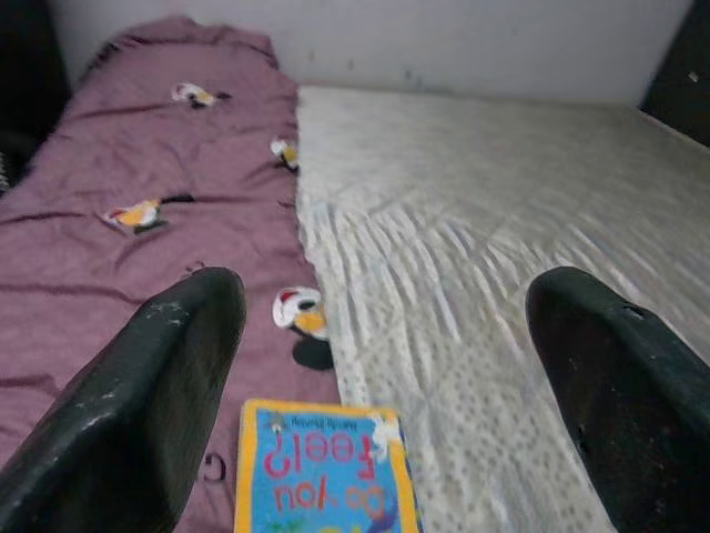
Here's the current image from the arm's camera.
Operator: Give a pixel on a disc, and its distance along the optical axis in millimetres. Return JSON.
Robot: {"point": null, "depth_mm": null}
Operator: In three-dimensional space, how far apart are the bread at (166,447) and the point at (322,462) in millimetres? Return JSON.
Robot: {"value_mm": null}
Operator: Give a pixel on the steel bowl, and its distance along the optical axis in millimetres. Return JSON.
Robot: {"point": null, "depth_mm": null}
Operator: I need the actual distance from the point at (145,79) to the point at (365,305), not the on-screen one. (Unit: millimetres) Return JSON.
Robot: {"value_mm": 791}
